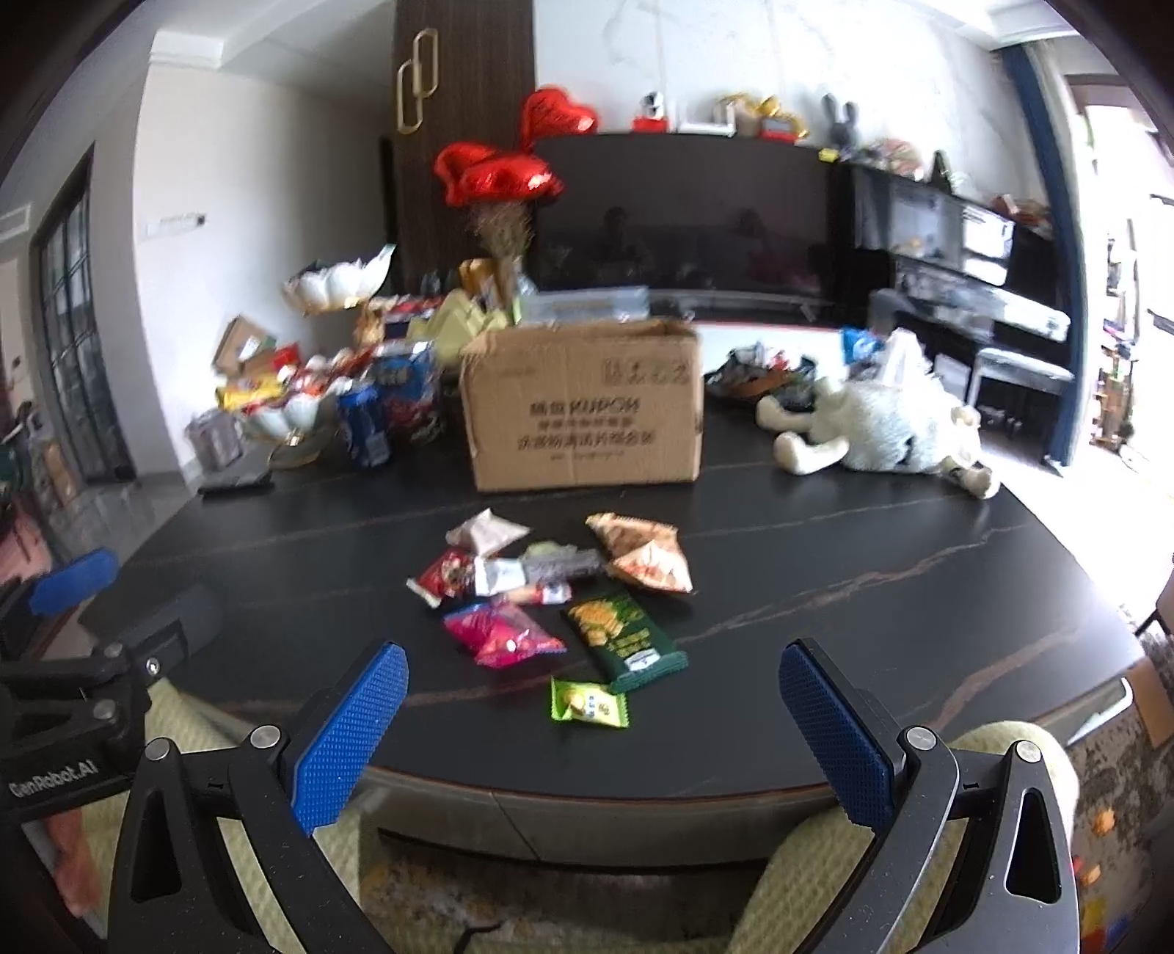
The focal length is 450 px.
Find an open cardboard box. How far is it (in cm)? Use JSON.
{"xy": [584, 412], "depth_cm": 42.7}
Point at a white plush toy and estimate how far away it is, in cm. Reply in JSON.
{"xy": [881, 434], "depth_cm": 44.9}
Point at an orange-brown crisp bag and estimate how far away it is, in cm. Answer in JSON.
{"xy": [646, 551], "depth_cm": 32.5}
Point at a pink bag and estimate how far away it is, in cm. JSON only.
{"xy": [500, 632], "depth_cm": 27.3}
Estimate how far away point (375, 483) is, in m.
0.52
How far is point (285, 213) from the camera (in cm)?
194.1
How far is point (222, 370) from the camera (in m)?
1.70
